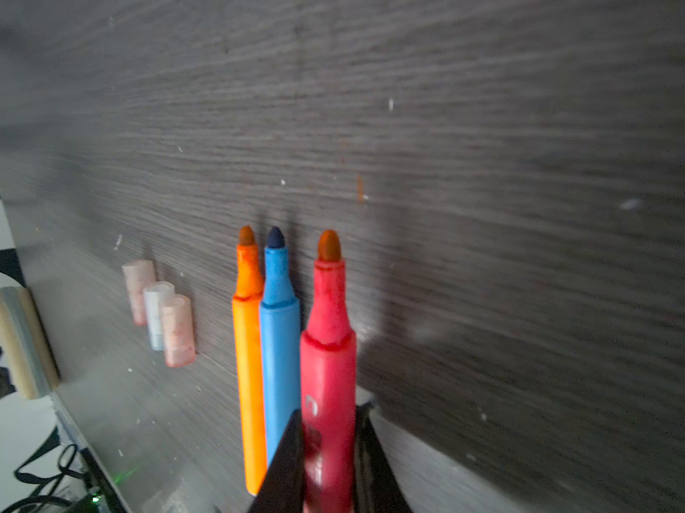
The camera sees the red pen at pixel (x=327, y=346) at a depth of 69 mm.
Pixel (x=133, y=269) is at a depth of 166 mm.
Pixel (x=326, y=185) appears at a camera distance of 92 mm.
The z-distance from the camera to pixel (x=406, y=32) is 70 mm.
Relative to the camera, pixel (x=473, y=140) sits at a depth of 68 mm.
